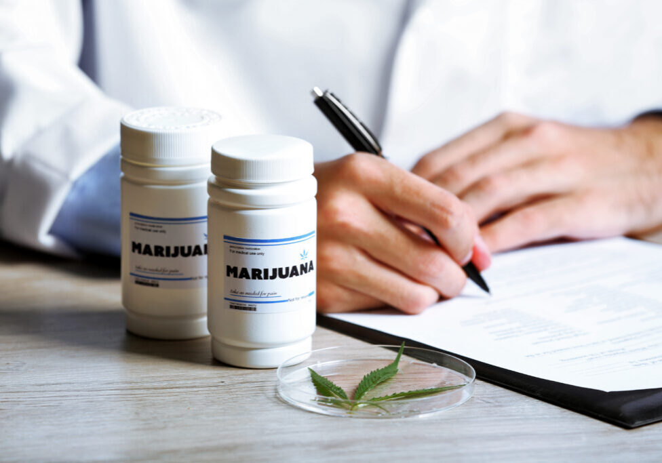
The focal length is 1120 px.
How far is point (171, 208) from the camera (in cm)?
53.8
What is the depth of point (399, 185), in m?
0.588
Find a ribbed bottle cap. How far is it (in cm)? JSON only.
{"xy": [169, 135], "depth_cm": 52.7}
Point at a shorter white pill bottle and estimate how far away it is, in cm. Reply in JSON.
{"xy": [260, 249], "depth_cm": 50.5}
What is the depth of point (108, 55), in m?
0.800
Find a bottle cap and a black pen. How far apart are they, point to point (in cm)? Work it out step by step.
Bottle cap: pixel (262, 158), depth ≈ 49.3 cm
Black pen: pixel (373, 148), depth ≈ 61.8 cm
Gap in the image plane ≈ 5.5 cm
Depth gap = 61.8 − 49.3 = 12.5 cm
Total distance = √(gap in the image plane² + depth gap²) = √(5.5² + 12.5²) = 13.7 cm
